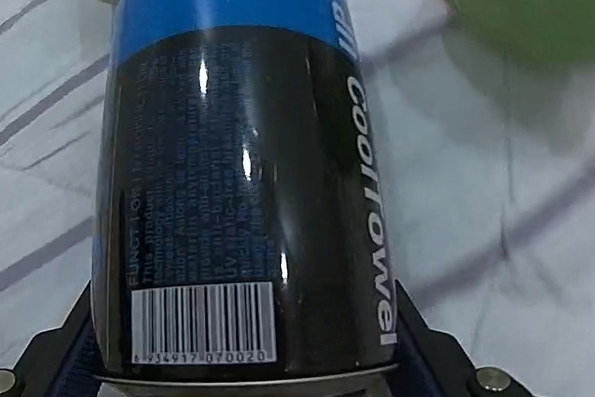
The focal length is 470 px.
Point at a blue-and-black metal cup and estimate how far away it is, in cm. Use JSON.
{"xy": [234, 135], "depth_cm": 8.7}
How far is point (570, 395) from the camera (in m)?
0.088
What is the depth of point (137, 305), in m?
0.081
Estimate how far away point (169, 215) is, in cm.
8.4
